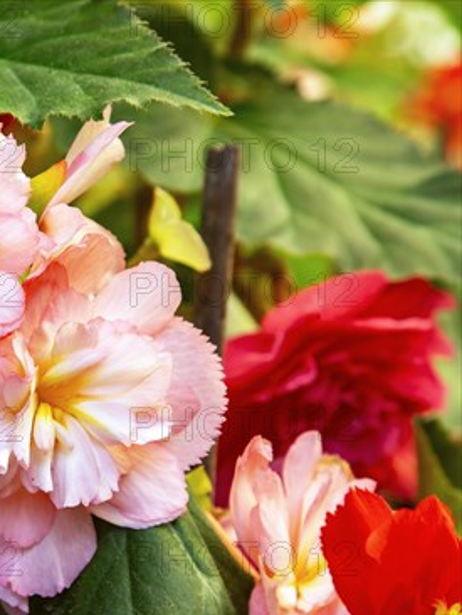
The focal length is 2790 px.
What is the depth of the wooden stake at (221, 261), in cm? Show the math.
Edges: (231, 144), (219, 355)
Real size ~ 7.3 cm
Size in the image = sqrt((231 - 219)**2 + (355 - 144)**2) = 211 px
Distance from the camera = focal length * real size / size in the image = 2790 * 7.3 / 211 = 96.5 cm
